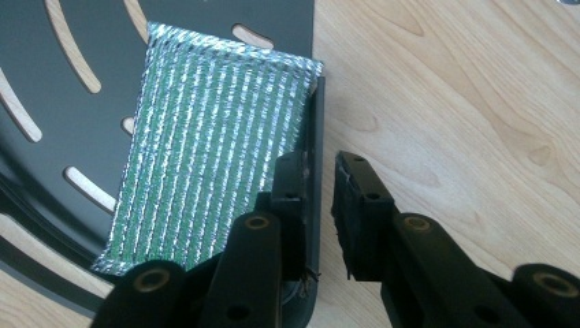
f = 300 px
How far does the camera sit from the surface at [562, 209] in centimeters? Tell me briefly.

Roughly 18.3 centimeters from the viewpoint.

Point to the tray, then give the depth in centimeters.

[74, 137], 16.1 centimeters

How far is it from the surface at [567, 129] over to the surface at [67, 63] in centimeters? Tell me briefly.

Roughly 29.8 centimeters.

